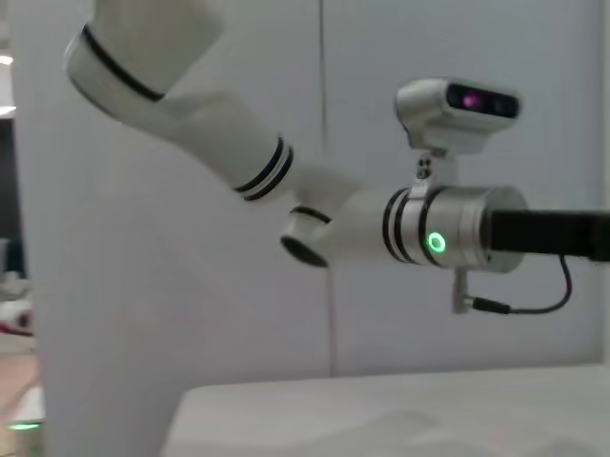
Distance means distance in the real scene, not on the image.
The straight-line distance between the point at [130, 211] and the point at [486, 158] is 45.9 cm.
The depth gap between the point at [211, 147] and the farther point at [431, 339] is 33.7 cm.
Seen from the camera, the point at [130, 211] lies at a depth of 71.6 cm.
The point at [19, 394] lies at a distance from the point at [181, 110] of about 207.6 cm.
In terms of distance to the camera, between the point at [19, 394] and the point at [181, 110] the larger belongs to the point at [19, 394].
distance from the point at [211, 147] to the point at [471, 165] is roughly 43.0 cm
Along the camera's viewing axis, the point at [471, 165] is 75.2 cm out.
